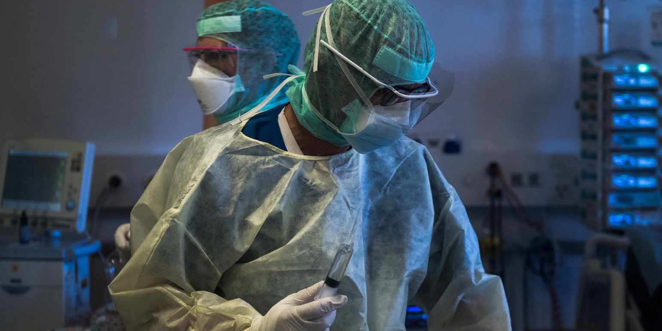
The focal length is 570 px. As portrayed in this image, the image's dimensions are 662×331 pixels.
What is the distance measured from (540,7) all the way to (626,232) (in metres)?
1.08

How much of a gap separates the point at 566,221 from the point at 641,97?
2.18ft

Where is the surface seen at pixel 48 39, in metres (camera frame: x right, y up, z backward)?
(-1.03, 0.46, -2.07)

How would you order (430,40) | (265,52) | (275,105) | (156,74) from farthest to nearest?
1. (156,74)
2. (265,52)
3. (275,105)
4. (430,40)

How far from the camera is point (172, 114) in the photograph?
2.13m

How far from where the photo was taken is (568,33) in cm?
270

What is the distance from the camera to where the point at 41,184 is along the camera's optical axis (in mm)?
2026

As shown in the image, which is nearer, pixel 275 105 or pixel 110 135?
pixel 275 105

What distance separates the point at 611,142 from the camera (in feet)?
7.90

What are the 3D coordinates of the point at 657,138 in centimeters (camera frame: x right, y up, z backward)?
(137, 11, -240)

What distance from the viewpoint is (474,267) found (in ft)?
3.51

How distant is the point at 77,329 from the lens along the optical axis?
1.60 m

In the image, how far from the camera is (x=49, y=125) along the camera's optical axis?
2.27 m

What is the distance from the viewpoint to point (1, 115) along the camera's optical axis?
2.27m

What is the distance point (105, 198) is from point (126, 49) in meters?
0.62

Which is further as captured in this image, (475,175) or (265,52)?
(475,175)

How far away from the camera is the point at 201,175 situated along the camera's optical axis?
0.94 m

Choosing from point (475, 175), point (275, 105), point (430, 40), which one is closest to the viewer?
point (430, 40)

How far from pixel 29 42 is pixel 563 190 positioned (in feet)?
7.74

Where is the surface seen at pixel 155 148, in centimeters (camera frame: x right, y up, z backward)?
(-69, 7, -225)

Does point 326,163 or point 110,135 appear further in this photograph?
point 110,135

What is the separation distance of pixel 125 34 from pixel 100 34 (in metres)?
0.11

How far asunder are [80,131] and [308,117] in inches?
65.2
